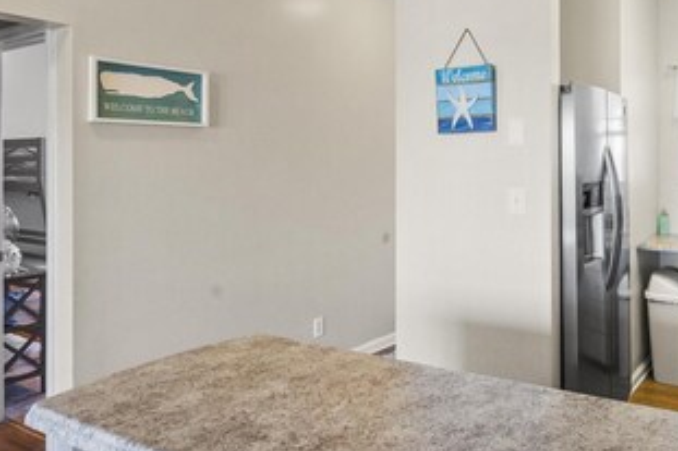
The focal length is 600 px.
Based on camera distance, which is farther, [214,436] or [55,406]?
[55,406]

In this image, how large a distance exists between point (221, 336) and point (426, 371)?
2479 mm

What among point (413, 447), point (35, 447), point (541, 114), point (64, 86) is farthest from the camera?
point (35, 447)

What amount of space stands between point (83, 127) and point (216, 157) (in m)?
0.72

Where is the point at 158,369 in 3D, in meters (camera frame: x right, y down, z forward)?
(-0.37, 0.30, 1.44)

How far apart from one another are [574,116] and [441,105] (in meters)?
0.64

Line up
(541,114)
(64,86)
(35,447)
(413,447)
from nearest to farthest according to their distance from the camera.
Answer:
(413,447)
(541,114)
(64,86)
(35,447)

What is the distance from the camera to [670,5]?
12.6 feet

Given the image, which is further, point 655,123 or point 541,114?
point 655,123

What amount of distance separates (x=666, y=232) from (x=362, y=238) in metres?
2.21

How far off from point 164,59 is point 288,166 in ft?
3.31

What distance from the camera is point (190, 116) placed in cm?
337

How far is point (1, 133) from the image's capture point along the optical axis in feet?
12.5

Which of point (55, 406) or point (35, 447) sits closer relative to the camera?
point (55, 406)

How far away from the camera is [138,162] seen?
10.6 feet

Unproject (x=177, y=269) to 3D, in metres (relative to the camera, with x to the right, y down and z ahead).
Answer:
(-0.79, 0.20, 3.41)

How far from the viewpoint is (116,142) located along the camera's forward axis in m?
3.14

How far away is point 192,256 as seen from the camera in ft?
11.4

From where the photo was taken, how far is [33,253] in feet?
13.5

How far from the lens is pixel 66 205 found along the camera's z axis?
9.83 feet

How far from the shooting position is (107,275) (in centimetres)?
314

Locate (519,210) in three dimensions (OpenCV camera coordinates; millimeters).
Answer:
(812, -69, 2592)

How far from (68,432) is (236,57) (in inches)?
108
